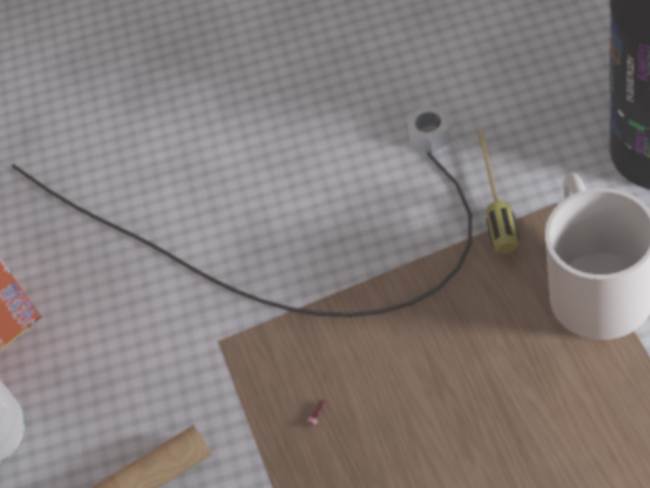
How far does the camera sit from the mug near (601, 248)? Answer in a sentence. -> The depth is 93.9 centimetres.
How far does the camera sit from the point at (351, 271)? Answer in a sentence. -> The depth is 98.0 centimetres.
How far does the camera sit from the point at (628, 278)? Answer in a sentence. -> The depth is 84.9 centimetres.
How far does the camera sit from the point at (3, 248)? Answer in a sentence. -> The depth is 105.5 centimetres.
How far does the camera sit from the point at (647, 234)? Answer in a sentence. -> The depth is 88.3 centimetres.
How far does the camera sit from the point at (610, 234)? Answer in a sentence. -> The depth is 92.3 centimetres.
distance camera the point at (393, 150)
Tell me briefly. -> Somewhere near 104.0 centimetres.
